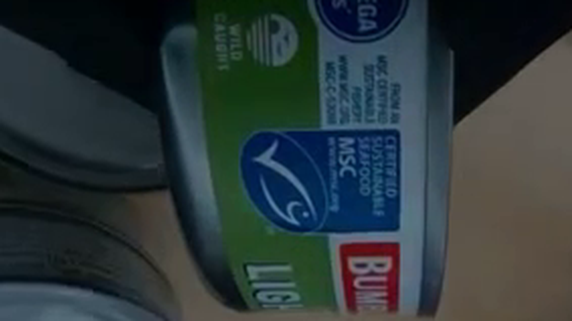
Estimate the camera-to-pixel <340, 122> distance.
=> 0.074 metres.
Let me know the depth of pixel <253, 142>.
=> 0.077 metres.
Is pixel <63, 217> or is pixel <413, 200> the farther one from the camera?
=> Pixel <63, 217>.
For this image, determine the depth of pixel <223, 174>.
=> 0.080 metres.
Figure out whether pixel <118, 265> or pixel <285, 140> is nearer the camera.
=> Pixel <285, 140>.
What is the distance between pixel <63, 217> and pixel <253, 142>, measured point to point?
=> 0.090 metres.
